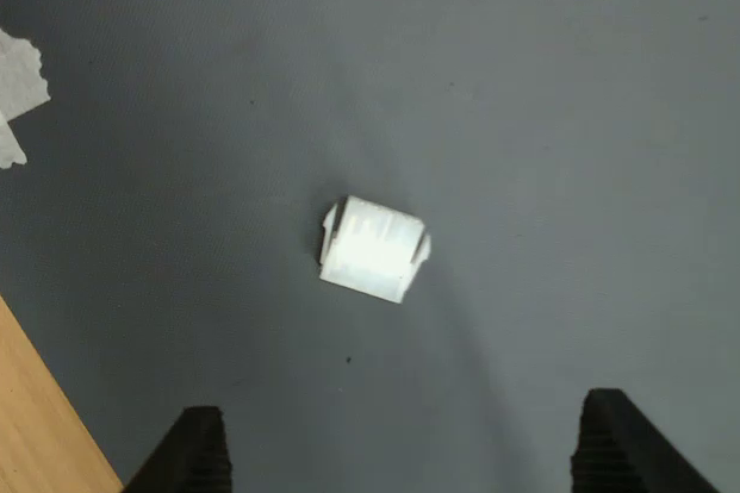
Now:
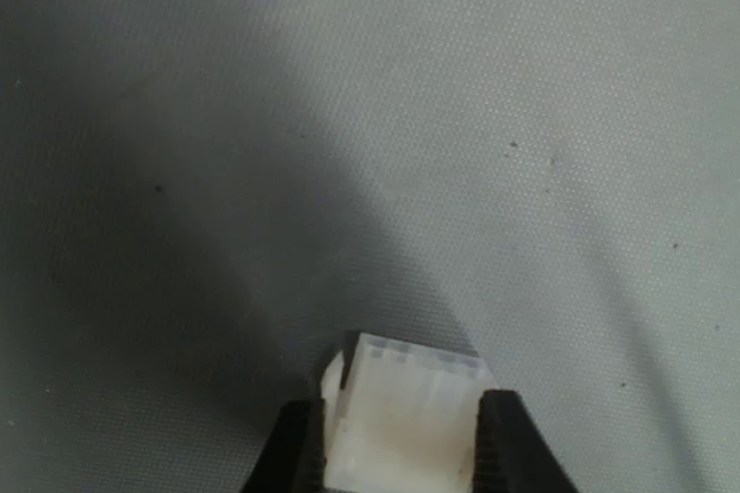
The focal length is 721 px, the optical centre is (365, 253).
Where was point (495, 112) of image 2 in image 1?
[441, 65]
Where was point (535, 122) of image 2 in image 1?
[464, 72]
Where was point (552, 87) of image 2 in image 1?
[473, 52]
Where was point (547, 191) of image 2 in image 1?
[471, 113]
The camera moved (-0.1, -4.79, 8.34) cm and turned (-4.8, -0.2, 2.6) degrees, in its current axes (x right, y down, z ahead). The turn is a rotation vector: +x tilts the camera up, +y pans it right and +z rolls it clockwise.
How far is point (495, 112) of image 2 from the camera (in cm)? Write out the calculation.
Match in image 1: (441, 65)
Lens distortion: small
Corrected for the turn = (441, 65) rotated by (4.8, 0.2, -2.6) degrees = (435, -5)
Shift in y = -5 - 112 = -117 px
Pixels from centre = -5 - 253 = -258 px
Depth = (focal length · move down - pixels from centre · move ahead) / shift = (721 · (-4.79) - (-258) · 8.34) / (-117) = (-3453.59 - (-2151.72)) / (-117) = -1301.87 / (-117) = 11.1 cm
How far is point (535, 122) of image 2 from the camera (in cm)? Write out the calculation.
Match in image 1: (464, 72)
Lens distortion: small
Corrected for the turn = (464, 72) rotated by (4.8, 0.2, -2.6) degrees = (459, 2)
Shift in y = 2 - 122 = -120 px
Pixels from centre = 2 - 253 = -251 px
Depth = (focal length · move down - pixels from centre · move ahead) / shift = (721 · (-4.79) - (-251) · 8.34) / (-120) = (-3453.59 - (-2093.34)) / (-120) = -1360.25 / (-120) = 11.3 cm
